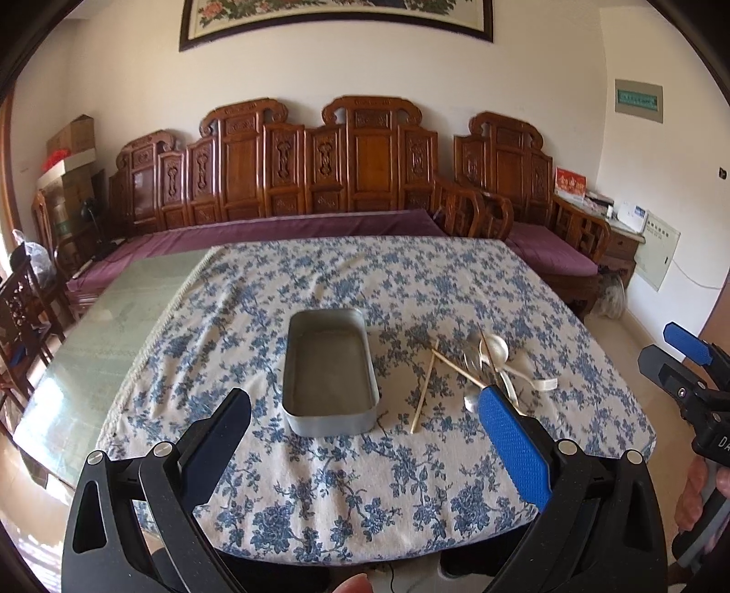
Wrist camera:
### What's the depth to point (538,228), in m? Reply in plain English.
Point (538,228) appears at a camera distance of 1.369 m.

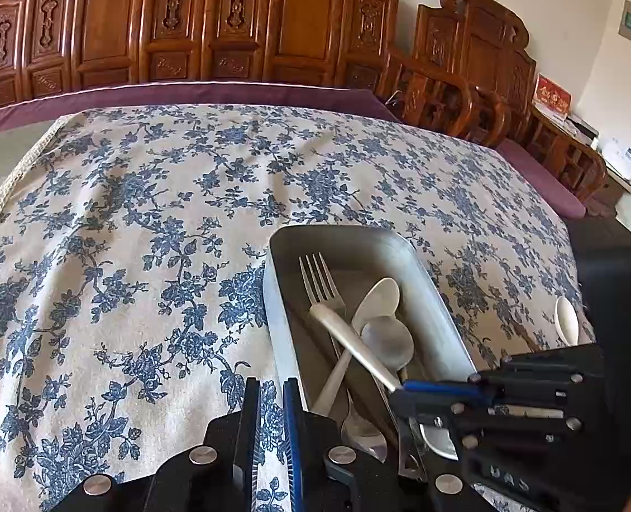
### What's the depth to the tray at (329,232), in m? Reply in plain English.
The tray at (329,232) appears at a camera distance of 0.279 m.

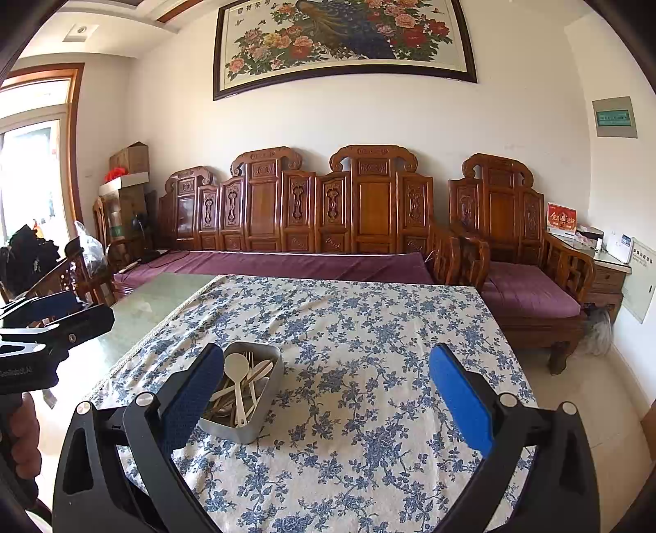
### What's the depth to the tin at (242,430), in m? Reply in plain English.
The tin at (242,430) appears at a camera distance of 0.319 m.

